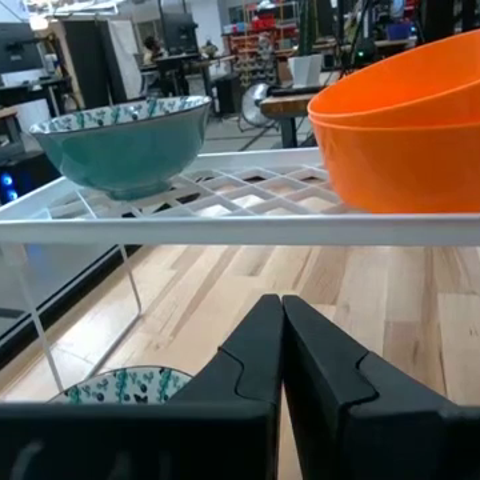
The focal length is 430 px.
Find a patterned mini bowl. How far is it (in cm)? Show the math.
Position in the image: (118, 147)
Opposite edges: (54, 164), (203, 138)
Size in pixels = sqrt((203 - 54)^2 + (164 - 138)^2) = 151 px
Real size: about 9.7 cm
Distance = focal length * real size / size in pixels = 430 * 9.7 / 151 = 27.6 cm
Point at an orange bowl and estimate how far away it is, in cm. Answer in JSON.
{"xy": [452, 168], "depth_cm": 18.4}
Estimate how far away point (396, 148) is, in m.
0.18
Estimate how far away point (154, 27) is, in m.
3.78
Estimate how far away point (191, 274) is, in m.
0.47
